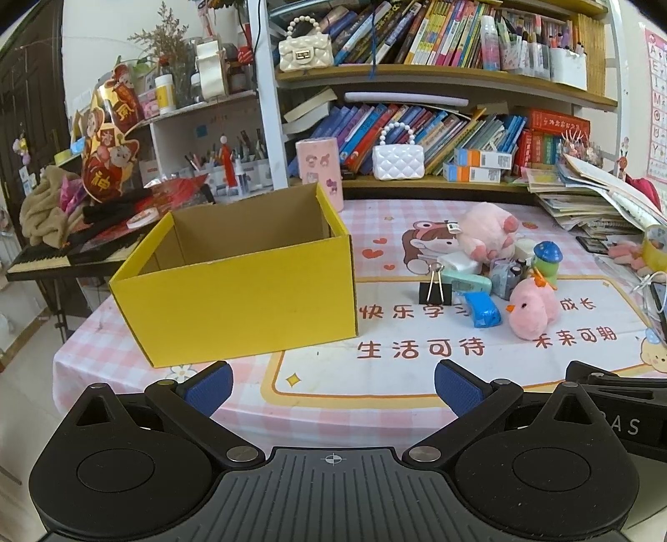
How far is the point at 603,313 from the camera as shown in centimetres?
30.7

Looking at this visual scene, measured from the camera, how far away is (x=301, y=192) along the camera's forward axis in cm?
44.9

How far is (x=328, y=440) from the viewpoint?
0.25m

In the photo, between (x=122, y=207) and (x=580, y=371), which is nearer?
(x=580, y=371)

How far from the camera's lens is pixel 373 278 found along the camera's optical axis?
42.9 cm

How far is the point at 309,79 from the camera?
65.9cm

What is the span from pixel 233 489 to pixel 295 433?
0.743 ft

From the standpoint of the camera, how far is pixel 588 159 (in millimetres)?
580

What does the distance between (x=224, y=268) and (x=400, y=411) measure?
0.650 feet

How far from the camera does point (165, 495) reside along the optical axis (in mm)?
42

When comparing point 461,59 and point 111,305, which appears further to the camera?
point 461,59

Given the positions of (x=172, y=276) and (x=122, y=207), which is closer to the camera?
(x=172, y=276)

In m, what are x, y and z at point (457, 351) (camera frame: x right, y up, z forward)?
(0.125, -0.065, 0.298)

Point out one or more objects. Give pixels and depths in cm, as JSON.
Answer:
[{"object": "open yellow cardboard box", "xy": [233, 292], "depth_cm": 27.9}]

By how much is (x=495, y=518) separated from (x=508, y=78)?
807 mm

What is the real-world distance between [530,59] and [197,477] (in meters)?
0.85

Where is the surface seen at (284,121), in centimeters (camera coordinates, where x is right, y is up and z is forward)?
(-13.0, 42.4, 70.5)

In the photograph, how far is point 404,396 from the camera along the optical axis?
26.0 centimetres
